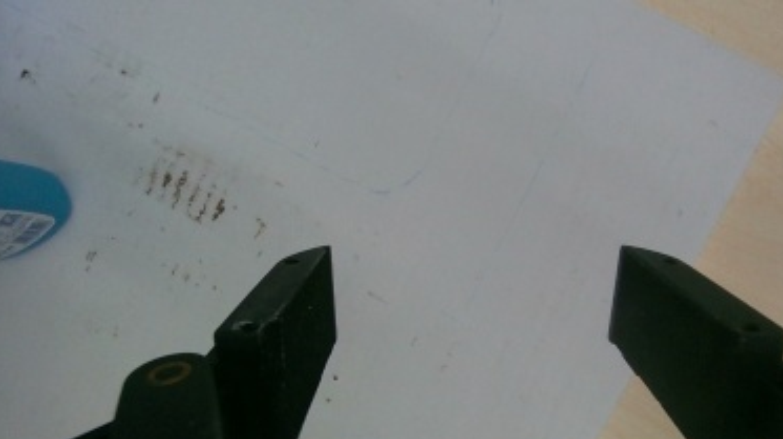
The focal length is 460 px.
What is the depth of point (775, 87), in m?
0.32
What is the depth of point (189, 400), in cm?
6.1
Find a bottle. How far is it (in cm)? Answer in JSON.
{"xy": [24, 204], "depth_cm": 29.5}
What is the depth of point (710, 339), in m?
0.07
